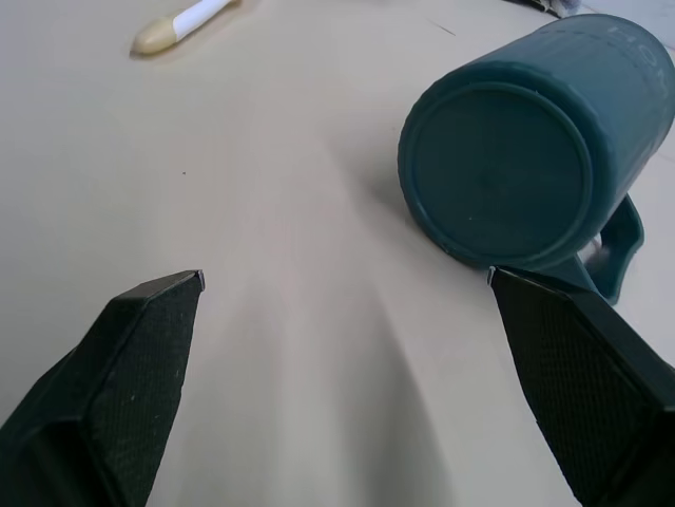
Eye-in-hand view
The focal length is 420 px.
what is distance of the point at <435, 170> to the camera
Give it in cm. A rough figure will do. 15
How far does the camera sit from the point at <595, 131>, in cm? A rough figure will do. 12
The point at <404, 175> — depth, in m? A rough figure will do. 0.16
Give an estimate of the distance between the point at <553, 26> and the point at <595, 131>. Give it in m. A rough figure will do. 0.07
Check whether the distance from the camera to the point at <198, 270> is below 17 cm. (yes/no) yes
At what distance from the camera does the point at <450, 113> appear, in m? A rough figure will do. 0.14
